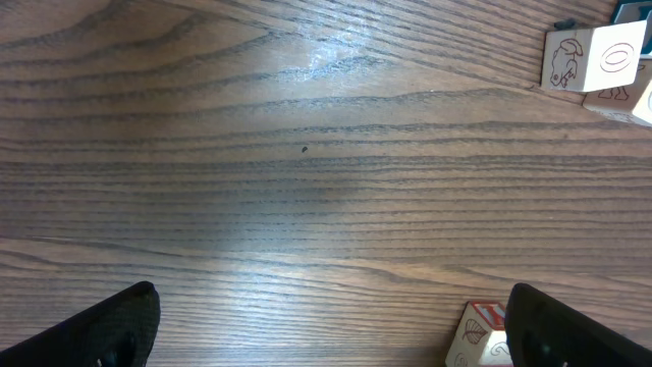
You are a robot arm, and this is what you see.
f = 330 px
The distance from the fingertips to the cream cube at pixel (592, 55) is 0.176 m.
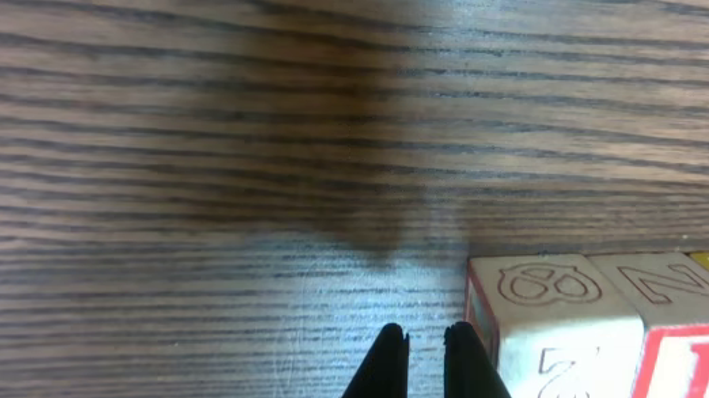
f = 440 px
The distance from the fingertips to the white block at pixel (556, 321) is 0.030 m.
